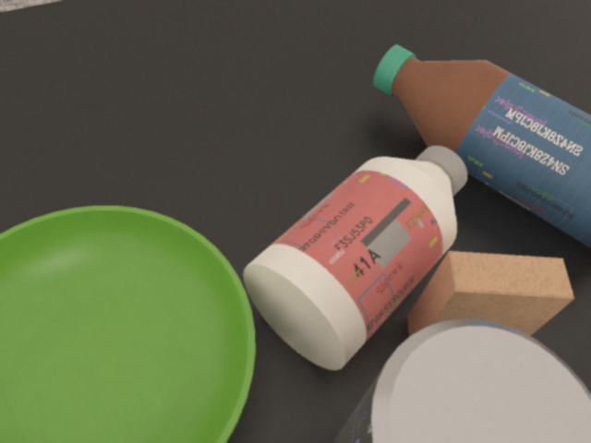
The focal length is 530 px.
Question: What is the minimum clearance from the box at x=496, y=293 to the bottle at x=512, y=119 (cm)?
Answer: 7 cm

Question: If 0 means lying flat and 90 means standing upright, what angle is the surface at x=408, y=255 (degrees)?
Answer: 46°

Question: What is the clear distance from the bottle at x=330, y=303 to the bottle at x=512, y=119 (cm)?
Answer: 2 cm

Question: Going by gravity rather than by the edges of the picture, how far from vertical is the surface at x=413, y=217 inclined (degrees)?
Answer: 65°

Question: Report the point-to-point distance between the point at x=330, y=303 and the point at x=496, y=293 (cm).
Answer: 7 cm

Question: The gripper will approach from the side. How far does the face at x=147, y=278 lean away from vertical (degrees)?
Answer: 60°

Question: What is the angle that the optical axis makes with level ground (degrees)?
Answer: 56°

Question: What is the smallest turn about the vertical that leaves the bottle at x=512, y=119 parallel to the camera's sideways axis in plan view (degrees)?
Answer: 39°

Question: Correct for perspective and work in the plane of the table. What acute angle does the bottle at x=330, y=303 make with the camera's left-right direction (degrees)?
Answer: 48°

